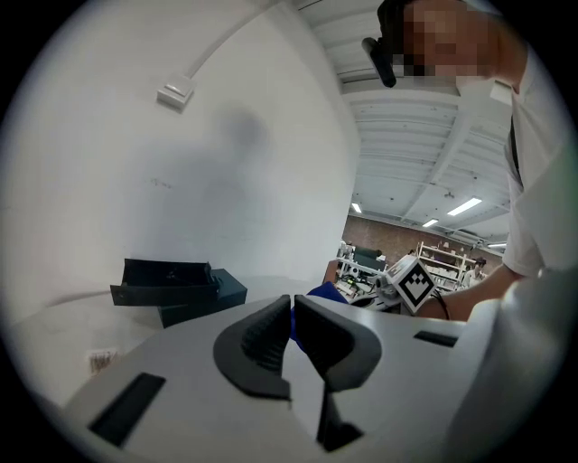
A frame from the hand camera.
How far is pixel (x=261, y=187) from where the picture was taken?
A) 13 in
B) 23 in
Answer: B
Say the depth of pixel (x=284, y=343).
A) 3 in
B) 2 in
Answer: A
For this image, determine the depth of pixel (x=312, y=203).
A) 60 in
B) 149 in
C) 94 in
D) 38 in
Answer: D
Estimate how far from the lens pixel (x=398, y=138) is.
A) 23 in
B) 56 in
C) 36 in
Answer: B
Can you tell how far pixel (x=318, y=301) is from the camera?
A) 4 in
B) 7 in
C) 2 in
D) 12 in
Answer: A
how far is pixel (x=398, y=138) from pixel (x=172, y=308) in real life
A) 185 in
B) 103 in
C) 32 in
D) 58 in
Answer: B
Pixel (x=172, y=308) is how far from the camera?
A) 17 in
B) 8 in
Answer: B
